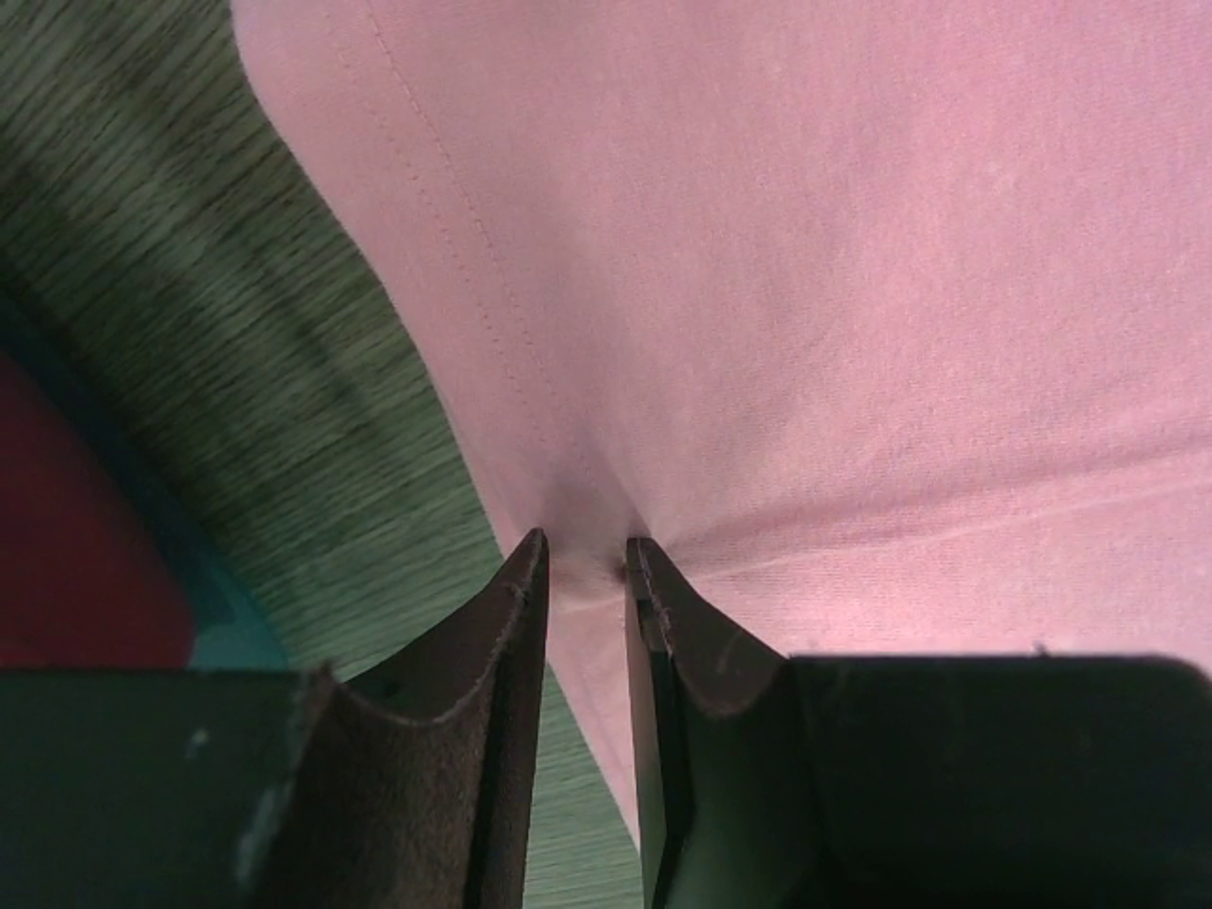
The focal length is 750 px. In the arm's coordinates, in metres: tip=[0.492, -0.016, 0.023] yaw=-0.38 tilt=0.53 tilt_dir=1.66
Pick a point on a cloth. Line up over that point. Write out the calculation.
Cloth: pixel (819, 294)
Going straight down, the gripper lands at: (601, 529)
Gap right in the picture ≈ 0.038 m
Gap up in the picture ≈ 0.052 m
Picture right, in the arm's axes = (cos(yaw), sin(yaw)) = (cos(-0.38), sin(-0.38)) = (0.929, -0.371)
Picture up, in the arm's axes = (-sin(yaw), cos(yaw)) = (0.371, 0.929)
Move = gap right · picture right + gap up · picture up = 0.038 · (0.929, -0.371) + 0.052 · (0.371, 0.929) = (0.055, 0.034) m
Goal = tip + move = (0.492, -0.016) + (0.055, 0.034) = (0.547, 0.018) m
Length of the move = √(0.055² + 0.034²) = 0.065 m
Lined up before the move (within 0.02 m)? 0.065 ≥ 0.02, so no
